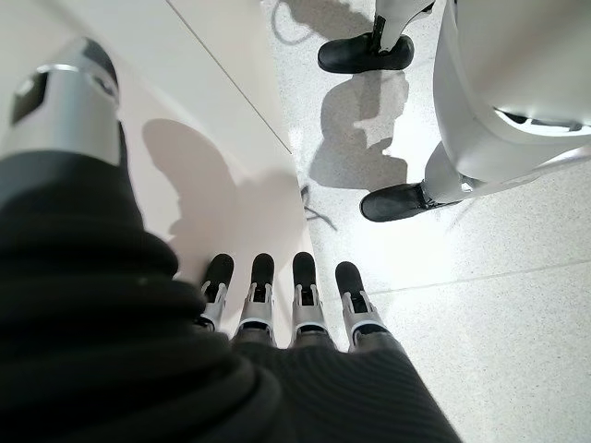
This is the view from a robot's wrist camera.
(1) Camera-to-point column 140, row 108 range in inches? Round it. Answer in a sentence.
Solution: I'd say 5 inches.
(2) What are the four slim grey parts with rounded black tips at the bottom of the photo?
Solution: Robotic fingers
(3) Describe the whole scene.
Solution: The view looks down past a robotic hand with black-tipped fingers and a ribbed black covering. Another white and grey robotic part with black tips is at the upper right. Below them are a plain pale surface and a light speckled floor, with shadows cast on them.
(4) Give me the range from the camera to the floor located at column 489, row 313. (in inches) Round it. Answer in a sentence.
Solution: I'd estimate 21 inches.
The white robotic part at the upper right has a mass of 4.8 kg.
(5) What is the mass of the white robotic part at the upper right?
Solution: Its mass is 4.8 kg.
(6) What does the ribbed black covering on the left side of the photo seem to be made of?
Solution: It seems to be made of a flexible rubber-like material.
